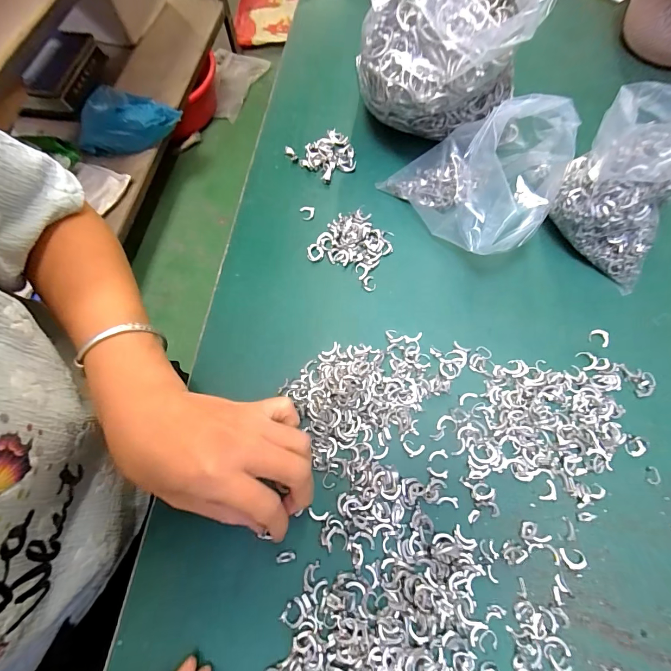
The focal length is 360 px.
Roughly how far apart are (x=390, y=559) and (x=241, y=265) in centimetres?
25.1

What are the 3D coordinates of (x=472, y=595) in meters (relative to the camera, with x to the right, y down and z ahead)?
(0.085, 0.161, 0.220)

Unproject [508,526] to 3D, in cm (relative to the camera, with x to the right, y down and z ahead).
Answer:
(11.5, 12.7, 23.5)

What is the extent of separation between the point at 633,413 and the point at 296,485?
25.1 centimetres

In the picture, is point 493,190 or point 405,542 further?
point 493,190

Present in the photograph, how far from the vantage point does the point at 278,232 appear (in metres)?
0.325

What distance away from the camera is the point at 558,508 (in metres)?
0.239

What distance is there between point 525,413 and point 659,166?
7.86 inches

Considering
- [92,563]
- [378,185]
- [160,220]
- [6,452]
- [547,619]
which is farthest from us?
[160,220]

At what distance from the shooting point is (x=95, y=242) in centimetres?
27.8

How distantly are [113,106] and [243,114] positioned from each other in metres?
0.533

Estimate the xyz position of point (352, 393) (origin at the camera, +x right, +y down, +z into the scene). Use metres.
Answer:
(0.012, 0.043, 0.261)

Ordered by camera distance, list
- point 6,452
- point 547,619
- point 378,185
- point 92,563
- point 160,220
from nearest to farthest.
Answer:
point 6,452, point 547,619, point 92,563, point 378,185, point 160,220

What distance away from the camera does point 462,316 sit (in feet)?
0.963

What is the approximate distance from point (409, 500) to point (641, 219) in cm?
27.8

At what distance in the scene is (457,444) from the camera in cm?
25.4

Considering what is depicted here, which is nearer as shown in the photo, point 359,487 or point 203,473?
point 203,473

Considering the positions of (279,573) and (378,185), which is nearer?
(279,573)

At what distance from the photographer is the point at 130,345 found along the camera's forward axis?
0.797 ft

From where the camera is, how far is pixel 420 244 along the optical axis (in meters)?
0.317

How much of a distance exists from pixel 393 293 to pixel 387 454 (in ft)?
0.427

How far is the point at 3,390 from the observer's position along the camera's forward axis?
17.6 centimetres

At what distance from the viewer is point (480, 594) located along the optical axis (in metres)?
0.220
